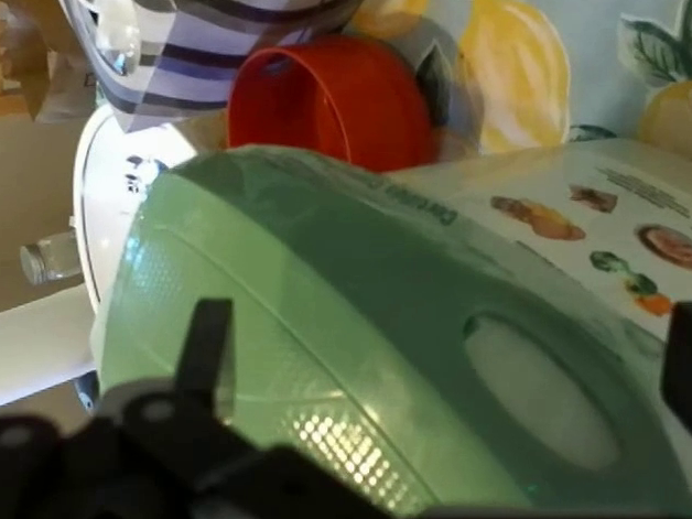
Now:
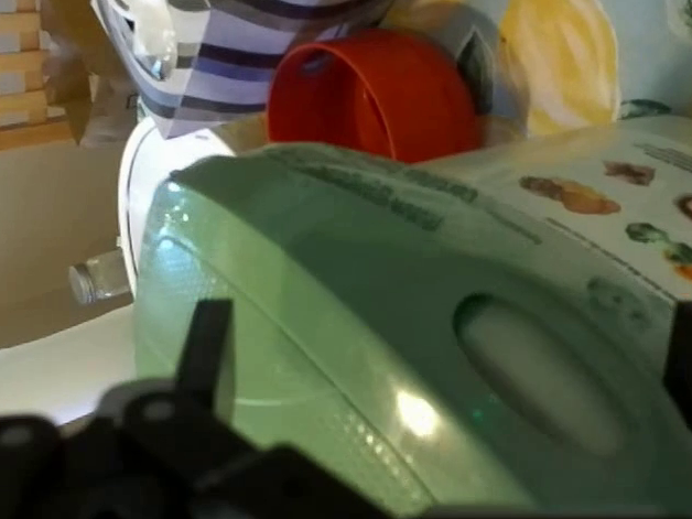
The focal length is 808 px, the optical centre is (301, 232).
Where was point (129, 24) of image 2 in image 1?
[93, 16]
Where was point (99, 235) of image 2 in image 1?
[51, 212]
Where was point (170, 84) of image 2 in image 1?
[132, 80]
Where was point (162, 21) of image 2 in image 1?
[126, 17]
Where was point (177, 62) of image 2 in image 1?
[141, 59]
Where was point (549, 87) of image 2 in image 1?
[503, 106]
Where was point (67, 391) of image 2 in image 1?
[14, 371]
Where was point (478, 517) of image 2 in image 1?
on the gripper
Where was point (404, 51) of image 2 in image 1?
[366, 61]
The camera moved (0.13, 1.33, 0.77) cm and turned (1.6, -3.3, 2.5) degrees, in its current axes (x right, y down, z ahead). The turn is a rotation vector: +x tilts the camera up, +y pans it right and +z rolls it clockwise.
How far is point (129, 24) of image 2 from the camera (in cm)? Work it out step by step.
Match in image 1: (93, 16)
Lens distortion: small
With the camera's turn undone = (93, 16) rotated by (-1.6, 3.3, -2.5) degrees = (135, 51)
Parallax in y = 51 − 24 = 27 px
Pixels from centre = 51 − 232 = -181 px
Depth = (focal length × move down − pixels from centre × move ahead) / parallax = (808 × 1.33 − (-181) × 0.77) / 27 = (1074.64 − (-139.37)) / 27 = 1214.01 / 27 = 45.0 cm
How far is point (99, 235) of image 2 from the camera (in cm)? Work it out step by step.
Match in image 1: (51, 212)
Lens distortion: small
With the camera's turn undone = (51, 212) rotated by (-1.6, 3.3, -2.5) degrees = (101, 244)
Parallax in y = 244 − 235 = 9 px, too small to triangulate
Estimated depth ≈ 225.1 cm
